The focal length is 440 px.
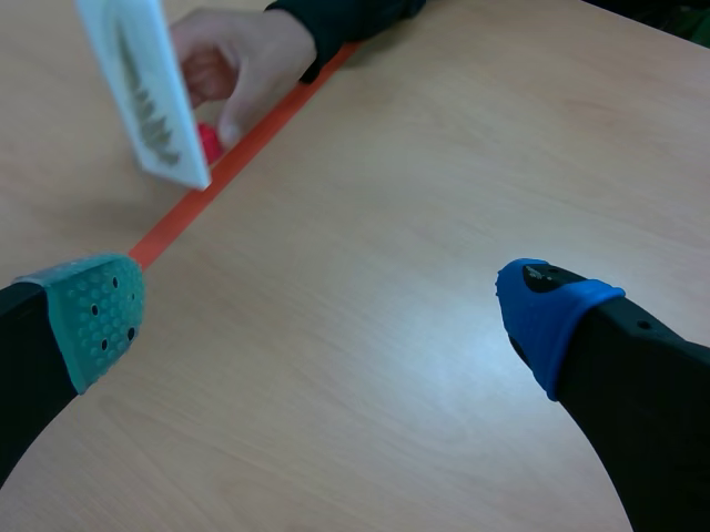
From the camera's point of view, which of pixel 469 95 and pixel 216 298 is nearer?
pixel 216 298

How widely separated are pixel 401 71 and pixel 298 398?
12.91 inches

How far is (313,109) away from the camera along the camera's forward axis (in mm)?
396

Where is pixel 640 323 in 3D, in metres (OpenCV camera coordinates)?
(0.050, 0.011, 0.077)

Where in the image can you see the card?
(143, 95)

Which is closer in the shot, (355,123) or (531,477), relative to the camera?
(531,477)

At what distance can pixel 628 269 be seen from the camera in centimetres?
35.2

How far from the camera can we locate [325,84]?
41.3 centimetres

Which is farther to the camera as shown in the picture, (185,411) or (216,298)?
(216,298)

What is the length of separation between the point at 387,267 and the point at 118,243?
19.9cm

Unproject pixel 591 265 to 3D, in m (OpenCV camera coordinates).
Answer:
(0.187, 0.001, 0.351)

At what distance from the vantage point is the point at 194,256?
1.039 ft

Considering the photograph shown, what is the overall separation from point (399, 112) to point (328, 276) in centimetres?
18.3

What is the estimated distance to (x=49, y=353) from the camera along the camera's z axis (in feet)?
0.267

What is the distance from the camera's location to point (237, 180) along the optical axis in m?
0.352

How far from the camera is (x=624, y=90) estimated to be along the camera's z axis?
0.453 meters

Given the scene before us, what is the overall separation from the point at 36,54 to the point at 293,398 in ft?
1.301

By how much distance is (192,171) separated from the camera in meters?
0.275
